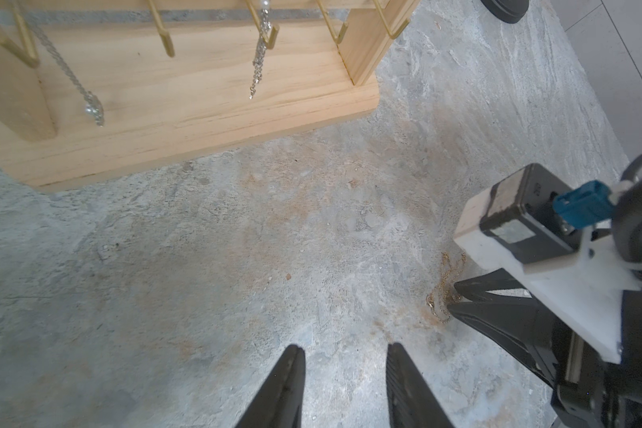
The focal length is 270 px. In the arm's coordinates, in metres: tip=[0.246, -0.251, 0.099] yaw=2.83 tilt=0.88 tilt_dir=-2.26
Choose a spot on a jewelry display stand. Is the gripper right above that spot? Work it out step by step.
Jewelry display stand: at (179, 110)
Spot straight below the gripper: (288, 328)
Offset right in the picture ≈ -0.081 m
Offset up in the picture ≈ 0.122 m
Picture right, in the arm's axes = (cos(yaw), sin(yaw)) = (cos(2.83), sin(2.83)) = (-0.952, 0.307)
Picture up, in the arm's axes = (-sin(yaw), cos(yaw)) = (-0.307, -0.952)
Move = offset right × picture right + offset up × picture up = -0.081 × (-0.952, 0.307) + 0.122 × (-0.307, -0.952) = (0.040, -0.141) m
Goal = tip + move = (0.246, -0.251) + (0.040, -0.141) = (0.286, -0.392) m
Length of the move = √(0.040² + (-0.141)²) = 0.147 m
Lined up (within 0.02 m)? 0.147 ≥ 0.02, so no
